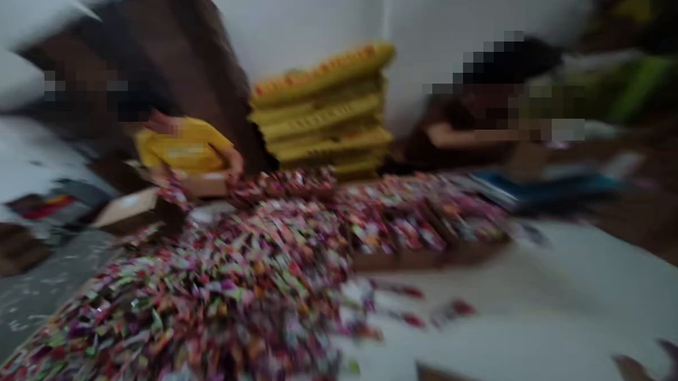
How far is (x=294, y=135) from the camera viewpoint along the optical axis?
133.6 cm

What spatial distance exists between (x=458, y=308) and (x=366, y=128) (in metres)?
1.432

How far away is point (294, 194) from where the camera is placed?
85.4cm

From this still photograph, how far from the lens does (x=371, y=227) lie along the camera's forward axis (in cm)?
62.3

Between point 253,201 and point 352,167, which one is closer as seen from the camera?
point 253,201

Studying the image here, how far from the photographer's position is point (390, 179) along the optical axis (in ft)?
3.573

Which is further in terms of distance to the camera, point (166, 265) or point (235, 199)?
point (235, 199)

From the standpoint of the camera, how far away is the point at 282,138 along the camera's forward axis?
4.447ft

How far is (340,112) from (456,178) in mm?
861

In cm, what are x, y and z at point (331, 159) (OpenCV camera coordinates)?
(-8.1, -36.4, 166.2)

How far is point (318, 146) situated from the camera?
4.826 ft

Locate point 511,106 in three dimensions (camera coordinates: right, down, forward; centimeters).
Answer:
(52.1, -35.9, 79.8)

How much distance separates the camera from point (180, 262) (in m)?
0.481

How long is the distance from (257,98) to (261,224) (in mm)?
1155

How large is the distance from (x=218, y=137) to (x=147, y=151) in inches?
15.16

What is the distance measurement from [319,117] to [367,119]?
0.384m

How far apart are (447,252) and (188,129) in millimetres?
1234

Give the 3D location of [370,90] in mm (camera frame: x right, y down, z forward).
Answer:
(179, -860, 1313)

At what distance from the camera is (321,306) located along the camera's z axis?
0.517 m

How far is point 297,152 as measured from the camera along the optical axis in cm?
146.9

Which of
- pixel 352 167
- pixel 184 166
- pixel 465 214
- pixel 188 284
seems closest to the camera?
pixel 188 284

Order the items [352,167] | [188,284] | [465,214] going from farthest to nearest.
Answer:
1. [352,167]
2. [465,214]
3. [188,284]

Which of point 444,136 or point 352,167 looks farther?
point 352,167
